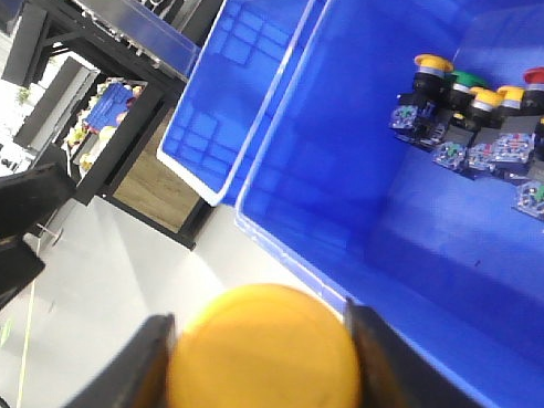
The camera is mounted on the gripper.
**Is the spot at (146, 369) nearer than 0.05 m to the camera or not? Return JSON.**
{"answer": false}

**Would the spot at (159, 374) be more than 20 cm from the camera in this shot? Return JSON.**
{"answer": false}

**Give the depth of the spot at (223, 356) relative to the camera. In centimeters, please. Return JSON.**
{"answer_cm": 10.5}

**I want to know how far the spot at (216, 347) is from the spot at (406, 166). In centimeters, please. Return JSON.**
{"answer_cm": 52.7}

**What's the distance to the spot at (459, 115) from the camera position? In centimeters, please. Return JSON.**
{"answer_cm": 53.0}

